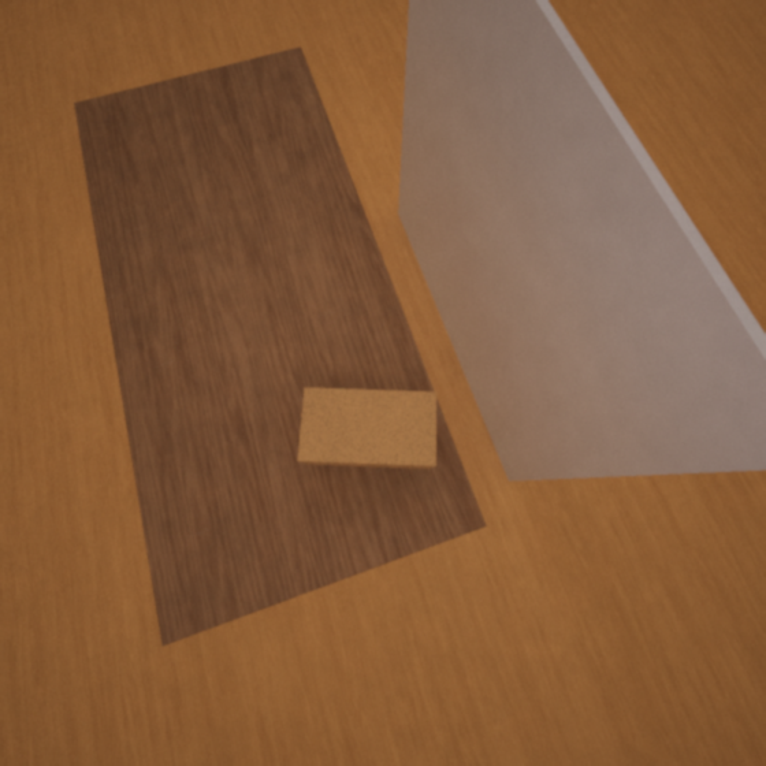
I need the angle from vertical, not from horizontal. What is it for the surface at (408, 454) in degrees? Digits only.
90
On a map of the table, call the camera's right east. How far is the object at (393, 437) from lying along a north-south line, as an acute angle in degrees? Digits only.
87
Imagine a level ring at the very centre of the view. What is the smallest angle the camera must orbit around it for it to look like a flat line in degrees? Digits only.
75
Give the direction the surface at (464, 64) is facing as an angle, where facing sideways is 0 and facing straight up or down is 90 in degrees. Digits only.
0
